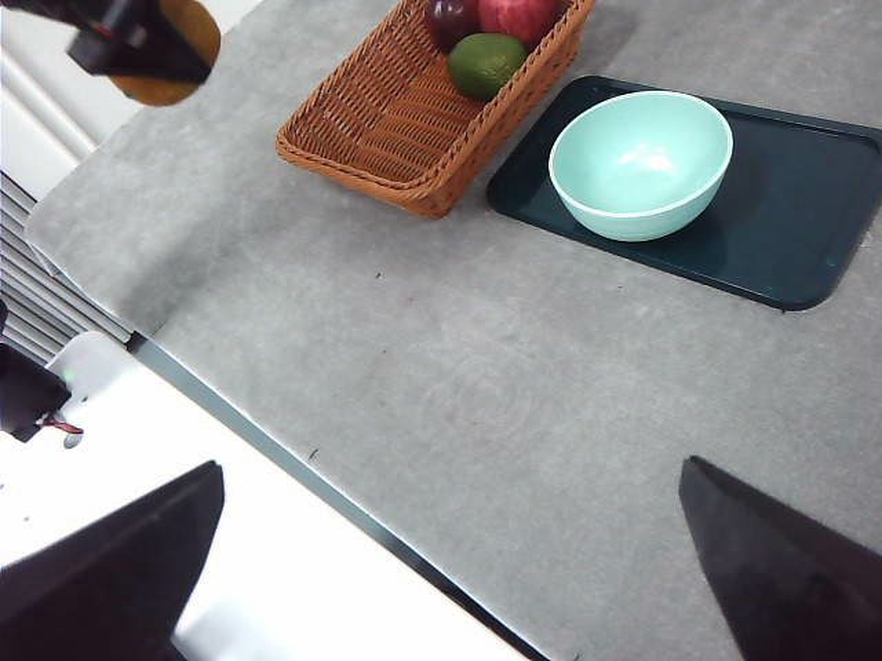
Can the hand, opened 30 centimetres, get around the bowl near <638, 164>?
yes

Straight-line distance, the red apple near <458, 26> to the bowl near <638, 164>? A rough figure will do. Say it as you would aloud.
twenty-three centimetres

Okay, the bowl near <638, 164> versus the red apple near <458, 26>: which one's closer to the camera?
the bowl

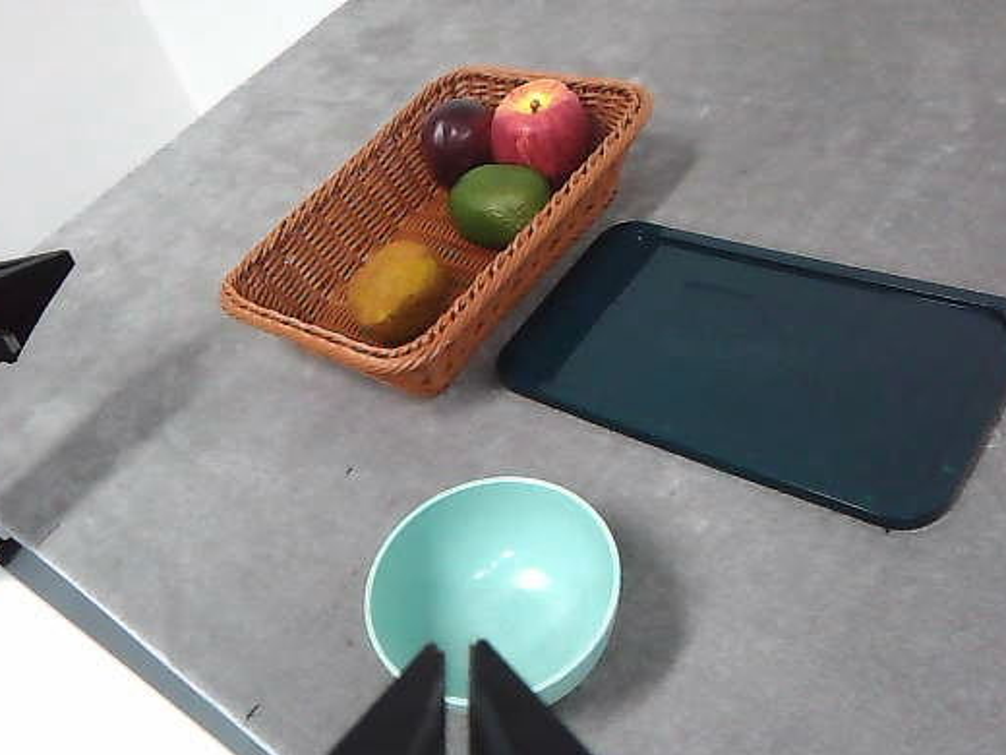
Straight-line distance, the mint-teal bowl near <507, 562> to the dark green rectangular plate near <838, 386>? A rough figure will do. Say it as you would aloud.
twenty-one centimetres

Okay, the basket near <289, 285> versus the mint-teal bowl near <507, 562>: which one's closer to the camera?
the mint-teal bowl

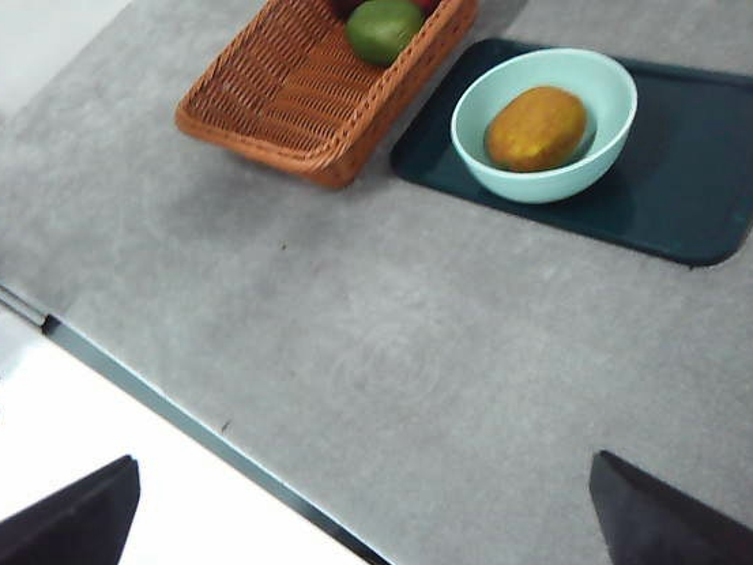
Straight-line distance, the dark teal plate near <685, 189> to the bowl near <591, 75>? A rough figure will do. Say it as you would aloud.
ten centimetres

